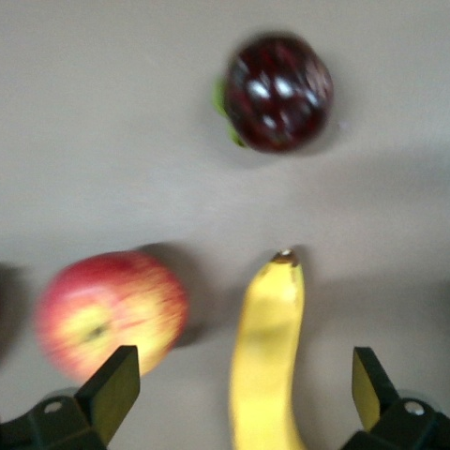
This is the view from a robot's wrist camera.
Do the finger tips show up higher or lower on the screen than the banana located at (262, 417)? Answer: Higher.
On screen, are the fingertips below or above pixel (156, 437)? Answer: Above.
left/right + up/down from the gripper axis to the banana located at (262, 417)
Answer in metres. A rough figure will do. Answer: Right 0.01 metres; down 0.05 metres.
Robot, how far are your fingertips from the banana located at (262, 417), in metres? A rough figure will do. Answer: 0.06 metres.
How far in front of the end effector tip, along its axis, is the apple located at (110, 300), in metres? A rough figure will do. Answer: 0.02 metres.
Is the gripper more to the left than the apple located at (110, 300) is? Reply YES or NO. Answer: NO.
